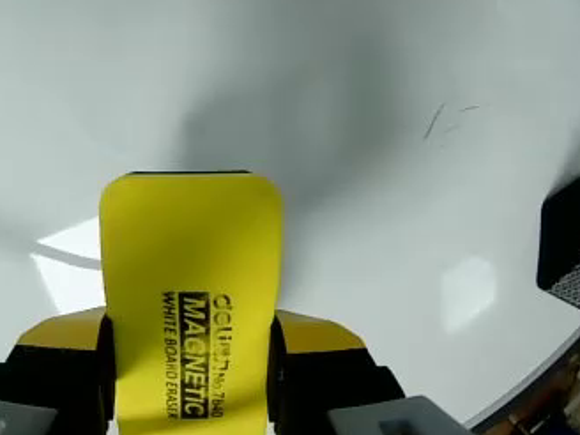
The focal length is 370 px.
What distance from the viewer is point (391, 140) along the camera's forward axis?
0.185 m

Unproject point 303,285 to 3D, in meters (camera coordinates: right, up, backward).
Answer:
(0.008, -0.035, -0.191)

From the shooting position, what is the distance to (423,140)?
7.50 inches

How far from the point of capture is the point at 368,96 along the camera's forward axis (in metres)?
0.177

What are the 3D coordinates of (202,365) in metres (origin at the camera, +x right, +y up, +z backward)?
(-0.021, -0.040, -0.093)

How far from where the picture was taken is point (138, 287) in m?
0.087

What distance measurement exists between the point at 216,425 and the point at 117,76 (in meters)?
0.146

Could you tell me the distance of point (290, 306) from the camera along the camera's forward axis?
19.2 centimetres

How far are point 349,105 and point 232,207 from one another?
108 millimetres

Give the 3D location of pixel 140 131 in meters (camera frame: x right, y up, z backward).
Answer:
(-0.066, 0.038, -0.154)

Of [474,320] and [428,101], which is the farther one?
[474,320]

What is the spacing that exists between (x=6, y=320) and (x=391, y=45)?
0.256 meters

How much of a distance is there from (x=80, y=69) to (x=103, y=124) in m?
0.029

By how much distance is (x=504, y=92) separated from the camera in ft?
0.658

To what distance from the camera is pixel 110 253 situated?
0.085m

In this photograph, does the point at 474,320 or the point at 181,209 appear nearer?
the point at 181,209

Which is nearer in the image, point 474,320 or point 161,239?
point 161,239

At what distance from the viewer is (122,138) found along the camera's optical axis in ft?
0.500

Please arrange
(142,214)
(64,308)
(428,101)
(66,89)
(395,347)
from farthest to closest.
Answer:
(395,347), (428,101), (64,308), (66,89), (142,214)

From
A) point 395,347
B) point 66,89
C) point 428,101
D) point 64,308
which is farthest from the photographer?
point 395,347

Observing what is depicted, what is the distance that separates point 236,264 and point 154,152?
0.295ft

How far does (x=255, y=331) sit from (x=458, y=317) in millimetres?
185

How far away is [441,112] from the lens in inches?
7.48
